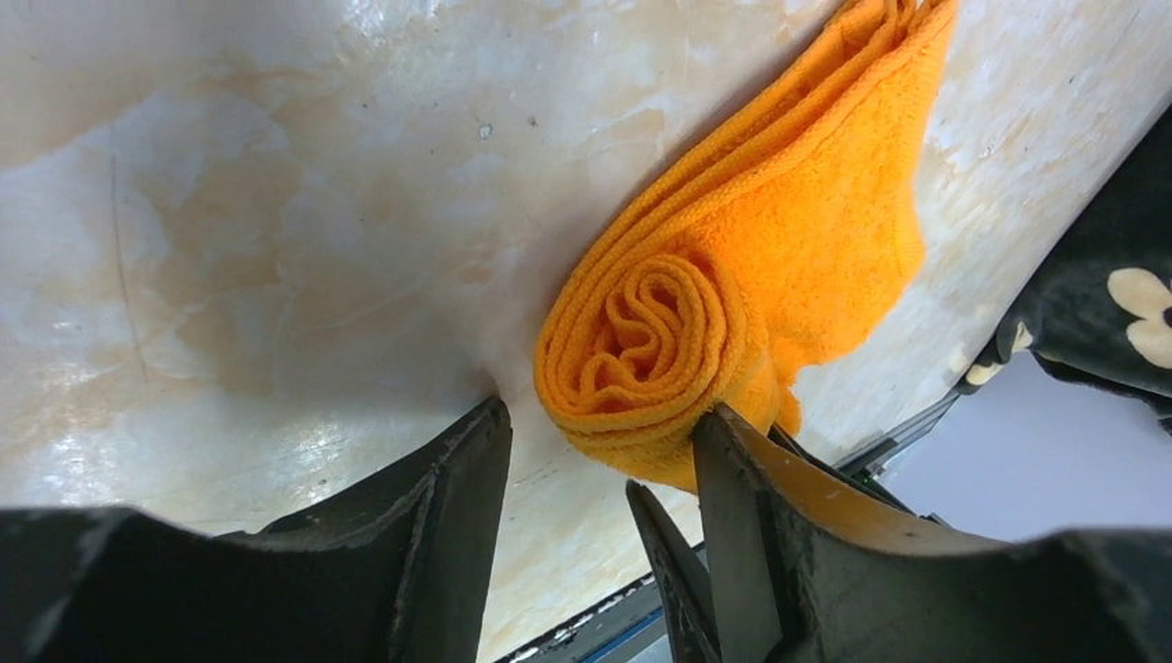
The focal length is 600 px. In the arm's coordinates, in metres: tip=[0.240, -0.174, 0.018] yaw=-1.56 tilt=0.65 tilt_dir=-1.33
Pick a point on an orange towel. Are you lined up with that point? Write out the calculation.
Orange towel: at (791, 297)
Where the gripper would land if it went straight down: (595, 408)
Offset right in the picture ≈ 0.075 m
Offset up in the picture ≈ 0.000 m
Picture right, in the arm's axes = (cos(yaw), sin(yaw)) = (cos(-1.56), sin(-1.56)) = (0.011, -1.000)
Picture up, in the arm's axes = (-sin(yaw), cos(yaw)) = (1.000, 0.011)
Move = offset right × picture right + offset up × picture up = 0.075 × (0.011, -1.000) + 0.000 × (1.000, 0.011) = (0.001, -0.075) m
New position = tip + move = (0.240, -0.174) + (0.001, -0.075) = (0.241, -0.249) m
Distance to move = √(0.001² + (-0.075)²) = 0.075 m
Lined up (within 0.02 m)? 0.075 ≥ 0.02, so no
